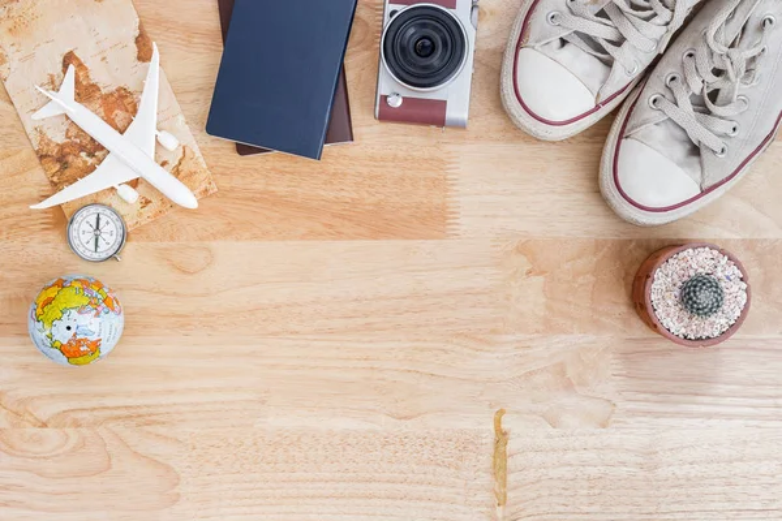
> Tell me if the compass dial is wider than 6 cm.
no
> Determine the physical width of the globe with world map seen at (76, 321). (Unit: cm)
6.8
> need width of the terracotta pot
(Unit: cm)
8.7
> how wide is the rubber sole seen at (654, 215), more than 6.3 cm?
yes
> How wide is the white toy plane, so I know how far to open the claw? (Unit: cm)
14.6
